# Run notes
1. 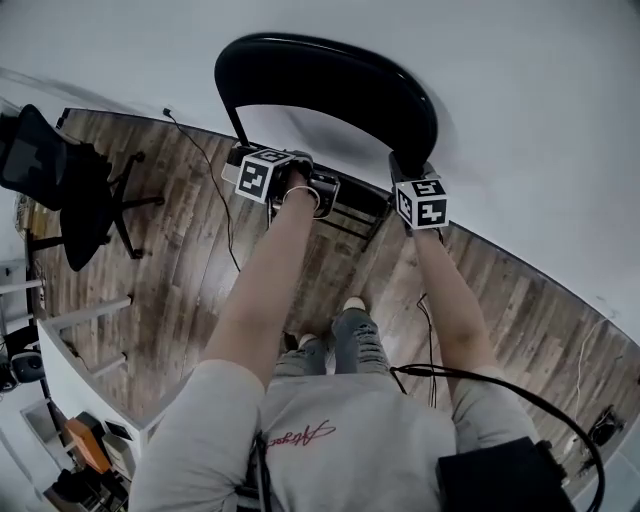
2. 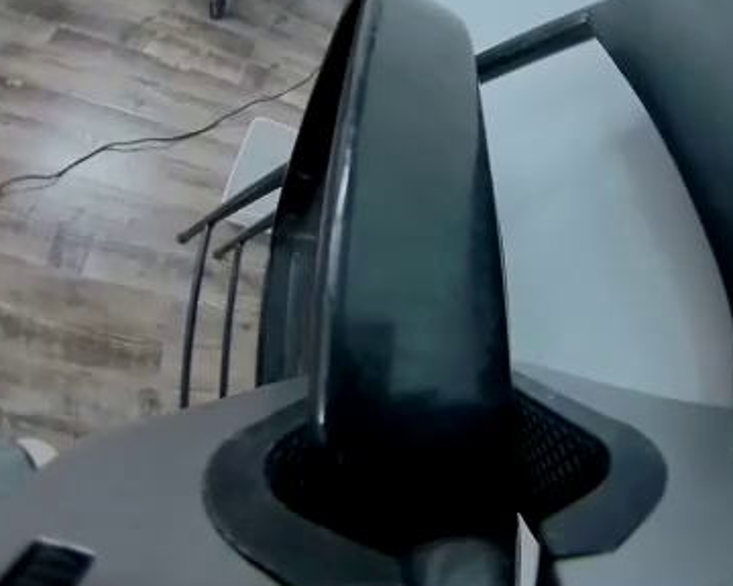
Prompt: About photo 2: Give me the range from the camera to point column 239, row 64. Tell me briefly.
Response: Depth: 785 millimeters.

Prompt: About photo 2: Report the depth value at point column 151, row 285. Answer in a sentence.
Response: Its depth is about 680 millimeters.

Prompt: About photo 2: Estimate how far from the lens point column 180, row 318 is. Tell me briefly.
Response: About 702 millimeters.

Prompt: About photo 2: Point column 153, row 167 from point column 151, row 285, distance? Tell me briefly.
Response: Just about 290 millimeters.

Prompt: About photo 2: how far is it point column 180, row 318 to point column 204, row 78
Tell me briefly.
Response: Looks like 669 millimeters.

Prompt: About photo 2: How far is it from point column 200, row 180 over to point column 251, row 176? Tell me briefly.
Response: Somewhere around 149 millimeters.

